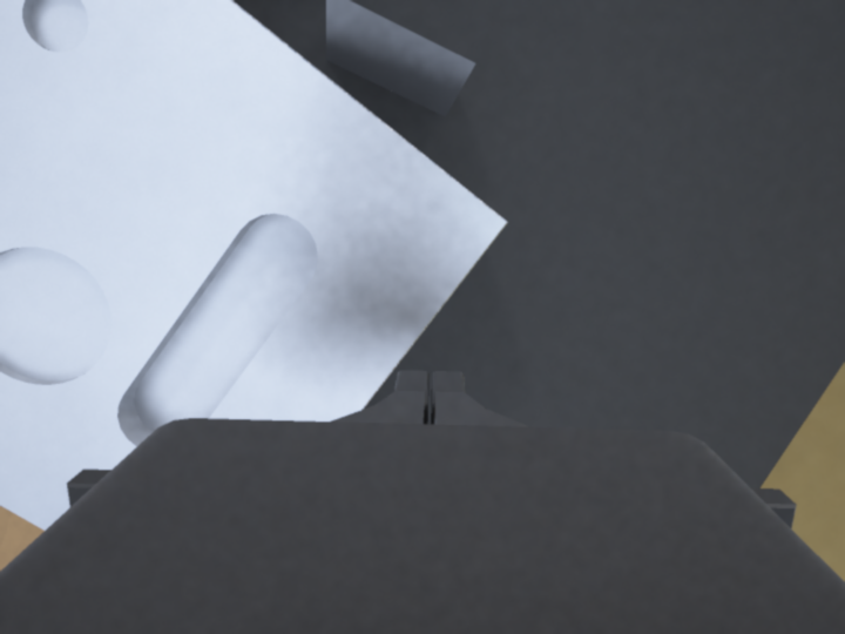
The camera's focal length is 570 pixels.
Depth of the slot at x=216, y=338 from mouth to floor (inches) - 0.6 inches
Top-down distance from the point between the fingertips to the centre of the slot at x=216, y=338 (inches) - 2.8 inches
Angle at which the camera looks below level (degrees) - 78 degrees
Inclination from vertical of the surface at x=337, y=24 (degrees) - 14 degrees
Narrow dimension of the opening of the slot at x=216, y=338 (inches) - 1.1 inches
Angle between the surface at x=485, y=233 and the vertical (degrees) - 90 degrees
